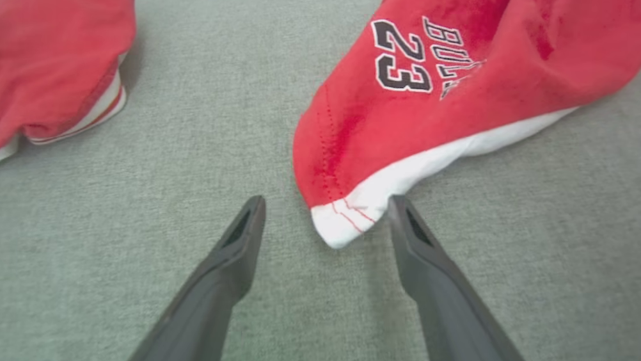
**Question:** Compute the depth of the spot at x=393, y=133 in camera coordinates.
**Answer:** Around 0.14 metres

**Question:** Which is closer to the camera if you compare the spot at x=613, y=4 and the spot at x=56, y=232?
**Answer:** The spot at x=56, y=232

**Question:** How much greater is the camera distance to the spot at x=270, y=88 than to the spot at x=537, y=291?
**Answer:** Around 0.06 metres

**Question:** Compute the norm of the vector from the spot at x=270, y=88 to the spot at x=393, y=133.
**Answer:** Around 0.08 metres

